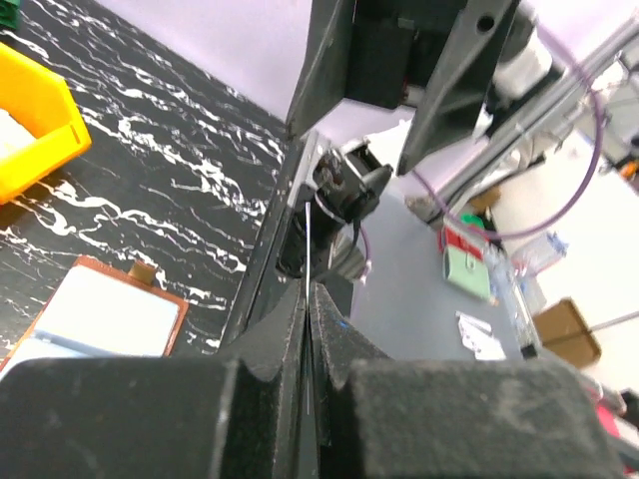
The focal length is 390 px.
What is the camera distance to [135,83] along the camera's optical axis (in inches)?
21.95

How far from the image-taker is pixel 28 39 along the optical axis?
0.491m

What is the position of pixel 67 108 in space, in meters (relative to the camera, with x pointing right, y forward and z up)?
(-0.237, 0.374, 0.130)

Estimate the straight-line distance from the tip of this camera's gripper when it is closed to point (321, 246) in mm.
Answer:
393

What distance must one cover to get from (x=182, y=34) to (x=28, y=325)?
56.9cm

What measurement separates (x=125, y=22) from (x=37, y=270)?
51.0cm

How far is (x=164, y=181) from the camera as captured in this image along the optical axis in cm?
47.1

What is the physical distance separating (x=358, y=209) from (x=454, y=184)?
1.292 ft

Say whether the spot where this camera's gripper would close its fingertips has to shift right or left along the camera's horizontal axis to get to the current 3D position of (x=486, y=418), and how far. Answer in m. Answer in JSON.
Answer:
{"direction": "right", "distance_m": 0.016}

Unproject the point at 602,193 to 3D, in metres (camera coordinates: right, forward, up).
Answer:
(1.957, 2.603, 0.335)

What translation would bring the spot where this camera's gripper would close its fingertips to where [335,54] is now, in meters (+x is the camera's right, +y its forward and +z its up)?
(0.016, 0.074, 0.127)

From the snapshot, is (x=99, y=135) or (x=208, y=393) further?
(x=99, y=135)

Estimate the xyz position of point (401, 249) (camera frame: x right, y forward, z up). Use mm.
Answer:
(158, 688, -13)

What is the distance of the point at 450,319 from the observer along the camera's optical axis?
63.9 centimetres

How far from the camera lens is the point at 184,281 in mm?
399

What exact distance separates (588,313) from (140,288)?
8.818 feet

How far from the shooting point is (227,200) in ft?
1.689

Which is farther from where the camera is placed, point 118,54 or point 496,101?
point 118,54

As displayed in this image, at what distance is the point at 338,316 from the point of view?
0.344 ft

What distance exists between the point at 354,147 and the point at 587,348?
2374 mm

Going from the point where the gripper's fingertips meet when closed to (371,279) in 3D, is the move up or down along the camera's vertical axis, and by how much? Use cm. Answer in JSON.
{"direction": "down", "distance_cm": 3.7}

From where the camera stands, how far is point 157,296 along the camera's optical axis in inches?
14.04

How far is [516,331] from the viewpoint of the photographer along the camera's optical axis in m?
0.743

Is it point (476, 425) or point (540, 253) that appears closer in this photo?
point (476, 425)

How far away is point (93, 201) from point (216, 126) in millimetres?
259

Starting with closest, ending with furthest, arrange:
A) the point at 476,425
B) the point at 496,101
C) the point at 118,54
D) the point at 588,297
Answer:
the point at 476,425
the point at 496,101
the point at 118,54
the point at 588,297

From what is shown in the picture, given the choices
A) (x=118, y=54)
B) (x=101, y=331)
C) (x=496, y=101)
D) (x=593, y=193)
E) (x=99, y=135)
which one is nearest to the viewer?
(x=101, y=331)
